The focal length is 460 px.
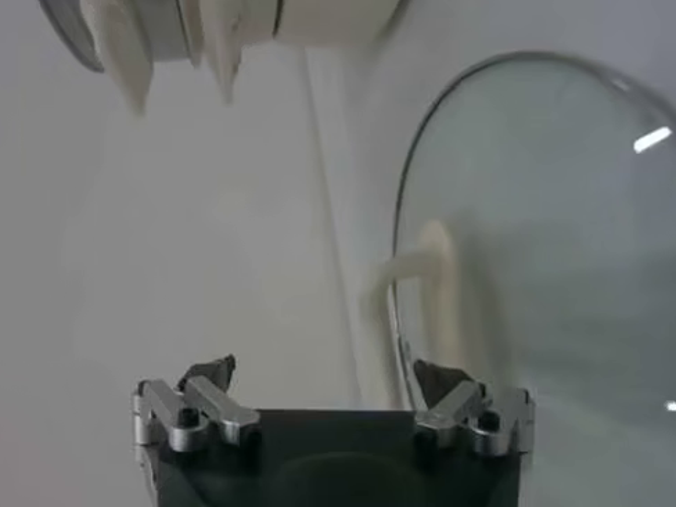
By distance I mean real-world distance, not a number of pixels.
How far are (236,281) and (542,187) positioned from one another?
16.92 inches

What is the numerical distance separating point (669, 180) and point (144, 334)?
0.530 metres

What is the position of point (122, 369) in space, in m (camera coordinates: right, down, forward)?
(-0.259, 0.139, 0.528)

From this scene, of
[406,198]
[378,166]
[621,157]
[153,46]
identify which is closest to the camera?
[621,157]

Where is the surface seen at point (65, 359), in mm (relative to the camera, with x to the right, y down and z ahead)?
(-322, 125, 515)

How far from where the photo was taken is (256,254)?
586mm

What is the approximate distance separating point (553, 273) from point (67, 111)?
59.9cm

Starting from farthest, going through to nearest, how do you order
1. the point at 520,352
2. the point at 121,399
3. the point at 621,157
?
the point at 121,399, the point at 520,352, the point at 621,157

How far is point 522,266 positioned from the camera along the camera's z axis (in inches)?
9.23

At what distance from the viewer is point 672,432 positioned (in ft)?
0.550

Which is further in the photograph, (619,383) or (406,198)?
(406,198)

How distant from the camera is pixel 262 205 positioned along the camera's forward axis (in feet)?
1.962

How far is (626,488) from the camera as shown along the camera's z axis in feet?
0.622

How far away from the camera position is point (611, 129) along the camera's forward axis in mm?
175

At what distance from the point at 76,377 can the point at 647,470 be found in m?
0.546

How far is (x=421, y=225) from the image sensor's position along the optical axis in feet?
1.117

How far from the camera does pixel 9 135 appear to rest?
54.3cm

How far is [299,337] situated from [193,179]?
247 mm

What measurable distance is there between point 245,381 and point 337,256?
7.66 inches

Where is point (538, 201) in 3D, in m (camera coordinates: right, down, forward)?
(0.092, -0.024, 0.217)

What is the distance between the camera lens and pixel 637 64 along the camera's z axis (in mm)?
163

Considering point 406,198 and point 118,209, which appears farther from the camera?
point 118,209
